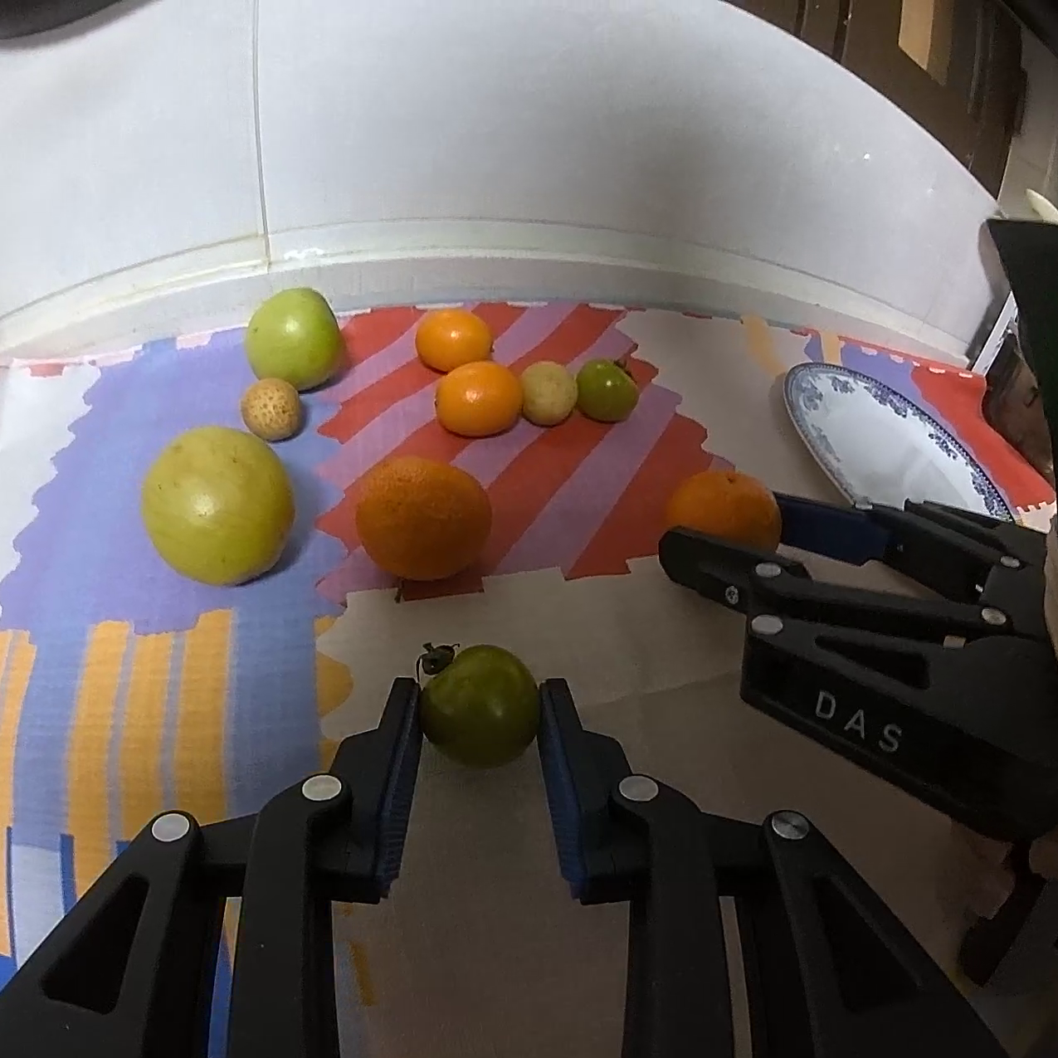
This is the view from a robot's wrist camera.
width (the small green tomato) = 3 centimetres
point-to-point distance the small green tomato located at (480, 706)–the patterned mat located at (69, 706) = 13 centimetres
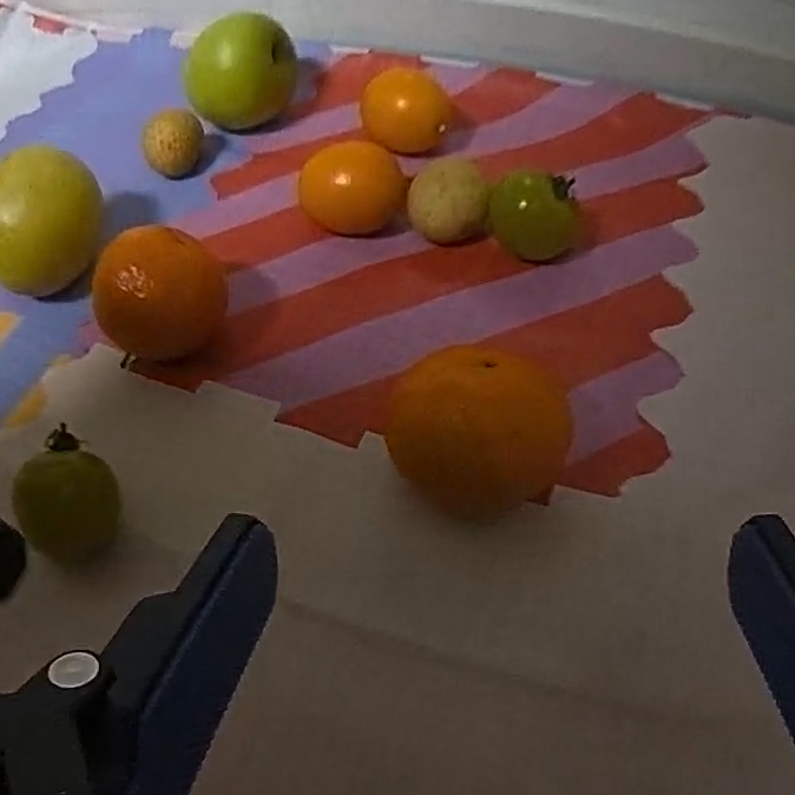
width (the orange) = 4 centimetres
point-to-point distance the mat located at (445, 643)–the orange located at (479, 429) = 5 centimetres
